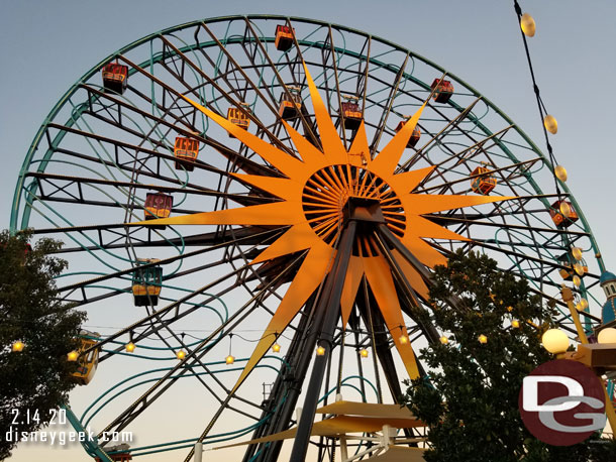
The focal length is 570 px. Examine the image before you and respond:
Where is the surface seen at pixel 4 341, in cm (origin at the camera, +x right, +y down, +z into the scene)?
(-466, 170, 880)

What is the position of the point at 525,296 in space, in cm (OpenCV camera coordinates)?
(340, 102, 895)

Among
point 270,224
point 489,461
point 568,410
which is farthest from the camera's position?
point 270,224

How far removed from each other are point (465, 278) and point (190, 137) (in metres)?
8.55

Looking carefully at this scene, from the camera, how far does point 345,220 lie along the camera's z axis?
13.7 meters

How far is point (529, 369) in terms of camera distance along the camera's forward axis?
786 cm

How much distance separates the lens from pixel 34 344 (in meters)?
9.58

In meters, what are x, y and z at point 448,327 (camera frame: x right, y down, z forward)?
(2.22, 1.52, 9.02)

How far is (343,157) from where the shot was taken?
1517 cm

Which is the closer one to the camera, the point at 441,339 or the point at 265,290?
the point at 441,339

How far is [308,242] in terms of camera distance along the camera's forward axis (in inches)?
547

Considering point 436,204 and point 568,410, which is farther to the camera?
point 436,204

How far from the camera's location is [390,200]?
1520cm

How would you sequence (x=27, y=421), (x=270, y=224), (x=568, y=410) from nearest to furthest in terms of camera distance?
(x=568, y=410), (x=27, y=421), (x=270, y=224)

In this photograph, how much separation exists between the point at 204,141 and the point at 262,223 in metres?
2.86

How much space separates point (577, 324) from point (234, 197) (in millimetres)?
9948

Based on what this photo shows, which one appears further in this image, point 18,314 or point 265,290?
point 265,290

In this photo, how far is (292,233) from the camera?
45.3ft

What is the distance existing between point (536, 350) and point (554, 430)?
3.92 metres

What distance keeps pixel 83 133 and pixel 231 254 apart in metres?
4.62

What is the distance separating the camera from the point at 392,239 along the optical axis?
13609 mm

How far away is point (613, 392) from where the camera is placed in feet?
53.1

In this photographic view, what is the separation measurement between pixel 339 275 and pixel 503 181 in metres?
9.75
